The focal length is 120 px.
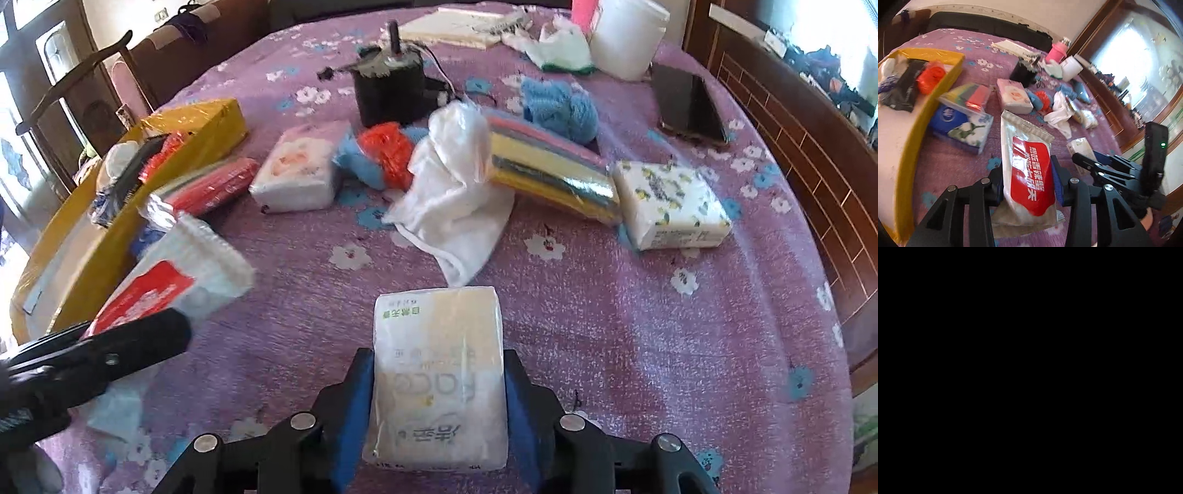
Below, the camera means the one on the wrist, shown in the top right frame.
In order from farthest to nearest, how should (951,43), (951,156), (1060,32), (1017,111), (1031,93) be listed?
(1060,32) > (951,43) > (1031,93) > (1017,111) > (951,156)

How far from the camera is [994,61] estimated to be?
0.299 m

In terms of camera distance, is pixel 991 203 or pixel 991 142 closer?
pixel 991 203

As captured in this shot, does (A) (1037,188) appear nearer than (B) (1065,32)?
Yes

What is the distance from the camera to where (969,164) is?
4.70 inches

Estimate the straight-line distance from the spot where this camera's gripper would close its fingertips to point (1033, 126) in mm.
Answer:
38

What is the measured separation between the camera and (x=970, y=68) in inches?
8.98

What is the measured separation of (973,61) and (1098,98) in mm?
1053

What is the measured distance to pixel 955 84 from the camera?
17.8cm

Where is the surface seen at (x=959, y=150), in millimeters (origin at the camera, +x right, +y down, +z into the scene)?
(-87, 27, 123)

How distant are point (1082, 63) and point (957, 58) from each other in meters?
1.376

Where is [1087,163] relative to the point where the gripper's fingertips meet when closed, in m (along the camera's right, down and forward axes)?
(0.087, 0.019, 0.025)

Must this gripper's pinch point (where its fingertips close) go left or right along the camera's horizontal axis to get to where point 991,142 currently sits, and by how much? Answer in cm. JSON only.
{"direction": "left", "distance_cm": 5.2}

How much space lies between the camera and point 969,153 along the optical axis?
12.8cm

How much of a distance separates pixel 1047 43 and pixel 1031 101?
1.584 m

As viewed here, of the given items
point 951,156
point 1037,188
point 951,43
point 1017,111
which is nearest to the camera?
point 1037,188

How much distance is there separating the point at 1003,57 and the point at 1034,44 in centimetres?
127.5

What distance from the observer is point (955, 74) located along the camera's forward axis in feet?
0.531

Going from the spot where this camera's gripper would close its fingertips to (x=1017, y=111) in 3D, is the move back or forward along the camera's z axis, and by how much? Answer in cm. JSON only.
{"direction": "forward", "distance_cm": 7.1}

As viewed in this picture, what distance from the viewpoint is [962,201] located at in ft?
0.199

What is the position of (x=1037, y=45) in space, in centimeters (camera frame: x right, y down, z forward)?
(10.1, -111.5, 129.1)

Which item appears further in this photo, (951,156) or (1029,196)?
(951,156)

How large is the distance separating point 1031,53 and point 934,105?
493 mm

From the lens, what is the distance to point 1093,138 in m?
0.307

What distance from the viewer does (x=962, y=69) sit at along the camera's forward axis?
0.197m

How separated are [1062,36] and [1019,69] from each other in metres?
1.815

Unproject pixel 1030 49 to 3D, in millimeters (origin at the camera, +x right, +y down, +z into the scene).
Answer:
(3, -460, 570)
